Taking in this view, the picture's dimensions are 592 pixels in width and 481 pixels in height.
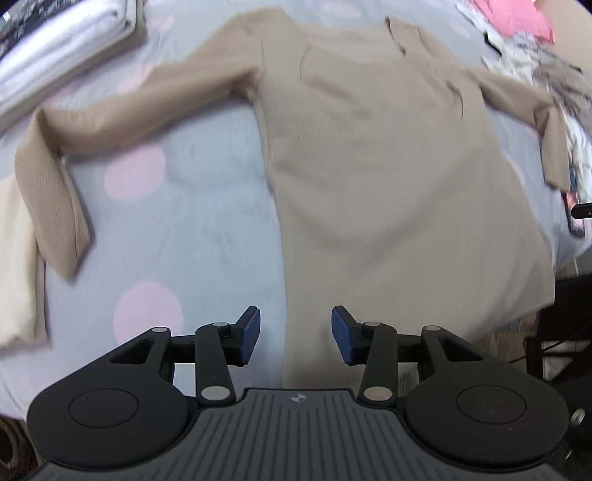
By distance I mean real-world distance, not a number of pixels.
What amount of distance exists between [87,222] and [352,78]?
333 millimetres

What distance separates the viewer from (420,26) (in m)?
0.341

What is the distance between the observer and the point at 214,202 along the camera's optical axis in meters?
0.236

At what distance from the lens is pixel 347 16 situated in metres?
0.339

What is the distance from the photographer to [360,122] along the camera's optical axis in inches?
10.39

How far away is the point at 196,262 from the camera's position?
222mm

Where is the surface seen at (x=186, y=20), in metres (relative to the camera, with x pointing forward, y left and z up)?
(0.297, 0.175, 0.352)

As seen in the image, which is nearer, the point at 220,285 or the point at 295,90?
the point at 220,285

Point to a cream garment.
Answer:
(14, 266)

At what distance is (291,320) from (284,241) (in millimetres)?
66

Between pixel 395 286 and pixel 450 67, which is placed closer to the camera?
pixel 395 286

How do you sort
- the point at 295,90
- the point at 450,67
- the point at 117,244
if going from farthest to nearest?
the point at 450,67 > the point at 295,90 > the point at 117,244

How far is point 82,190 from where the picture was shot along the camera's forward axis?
0.718 feet

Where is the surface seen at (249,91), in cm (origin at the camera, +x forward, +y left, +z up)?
(24.9, 5.0, 15.8)

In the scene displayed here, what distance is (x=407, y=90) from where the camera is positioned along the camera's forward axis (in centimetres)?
29.1

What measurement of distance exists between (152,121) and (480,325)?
0.398 m

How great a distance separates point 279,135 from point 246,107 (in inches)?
2.30

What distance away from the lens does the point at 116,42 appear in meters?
0.235
